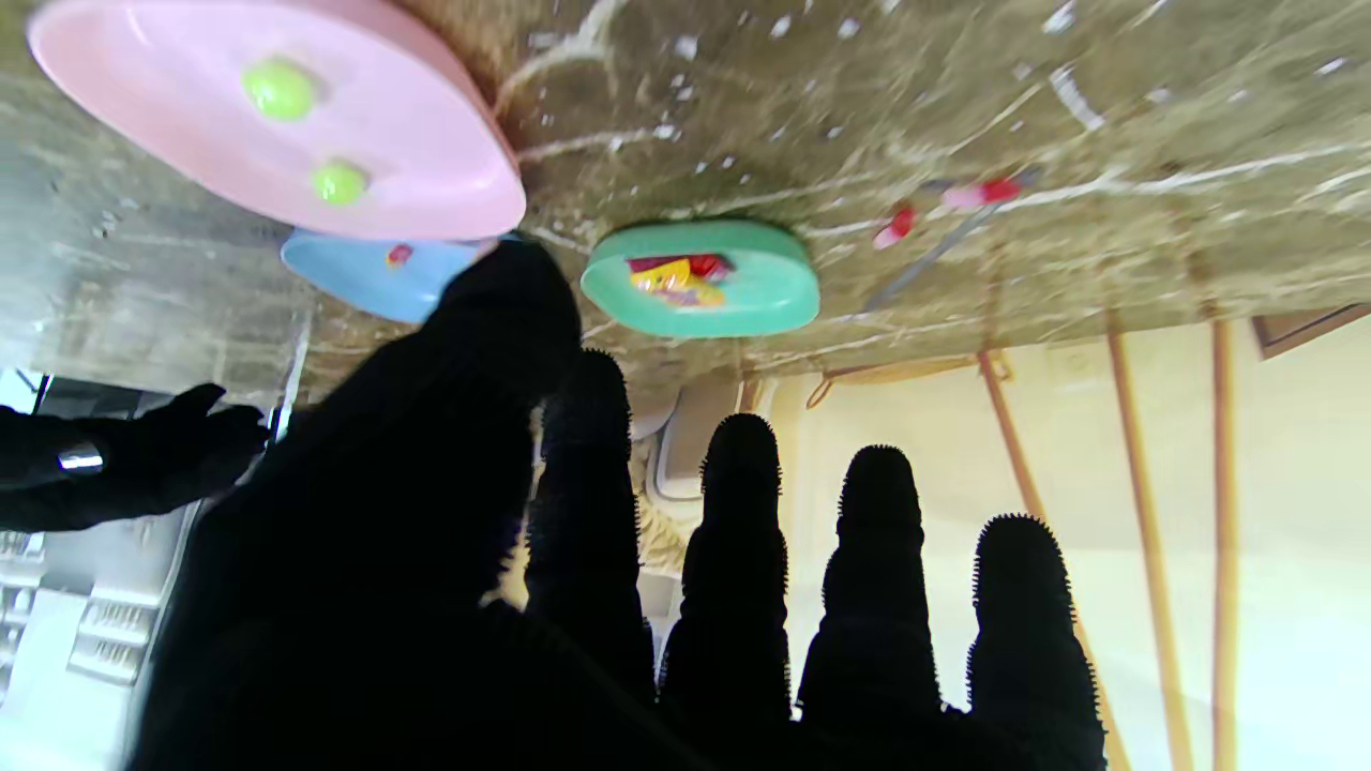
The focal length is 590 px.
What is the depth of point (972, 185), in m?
0.256
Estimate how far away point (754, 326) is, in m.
0.388
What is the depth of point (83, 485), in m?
0.331
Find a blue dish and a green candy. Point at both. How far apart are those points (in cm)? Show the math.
Blue dish: at (388, 287), depth ≈ 36.4 cm
Green candy: at (279, 84), depth ≈ 20.0 cm
Gap in the image plane ≈ 6.2 cm
Depth gap = 36.4 − 20.0 = 16.4 cm
Distance = √(gap in the image plane² + depth gap²) = √(6.2² + 16.4²) = 17.5 cm
